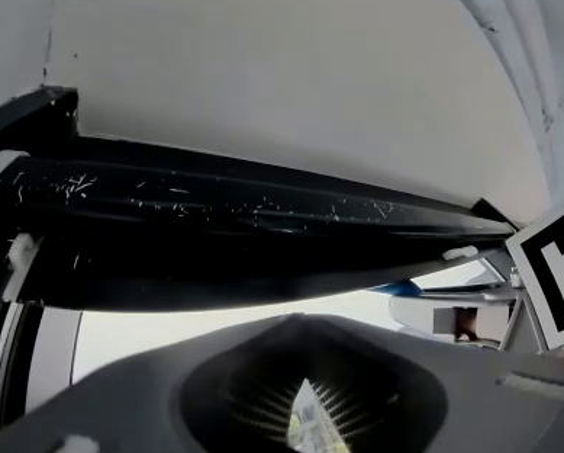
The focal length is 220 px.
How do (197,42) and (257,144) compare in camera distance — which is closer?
(197,42)

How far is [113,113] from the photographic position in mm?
161

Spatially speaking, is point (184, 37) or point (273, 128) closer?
point (184, 37)

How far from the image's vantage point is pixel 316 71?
0.19 meters

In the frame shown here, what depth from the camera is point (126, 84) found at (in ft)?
0.49

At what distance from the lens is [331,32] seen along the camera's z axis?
160 millimetres

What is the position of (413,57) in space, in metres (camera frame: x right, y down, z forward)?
(0.154, -0.199, 0.190)

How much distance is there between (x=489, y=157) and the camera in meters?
0.37

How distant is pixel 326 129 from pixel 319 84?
5.3 cm

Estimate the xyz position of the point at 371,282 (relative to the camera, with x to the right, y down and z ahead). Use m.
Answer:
(0.065, 0.042, 0.151)

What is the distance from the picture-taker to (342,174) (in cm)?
28.8

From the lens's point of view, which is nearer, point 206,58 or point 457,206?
point 206,58

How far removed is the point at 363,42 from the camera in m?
0.17

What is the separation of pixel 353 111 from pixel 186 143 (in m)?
0.19

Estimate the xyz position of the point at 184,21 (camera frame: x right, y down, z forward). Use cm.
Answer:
(-8.3, -16.4, 12.8)

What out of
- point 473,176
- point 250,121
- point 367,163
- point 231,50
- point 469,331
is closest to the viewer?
point 469,331

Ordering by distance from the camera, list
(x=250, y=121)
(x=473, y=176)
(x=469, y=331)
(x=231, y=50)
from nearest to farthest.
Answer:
1. (x=469, y=331)
2. (x=231, y=50)
3. (x=250, y=121)
4. (x=473, y=176)

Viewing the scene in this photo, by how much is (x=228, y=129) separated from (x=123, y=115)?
10.1cm

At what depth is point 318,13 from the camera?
0.479 ft

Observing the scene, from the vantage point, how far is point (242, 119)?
20.3 cm

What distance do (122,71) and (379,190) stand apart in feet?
1.14

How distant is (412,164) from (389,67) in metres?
0.17

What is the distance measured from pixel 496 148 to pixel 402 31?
413 millimetres
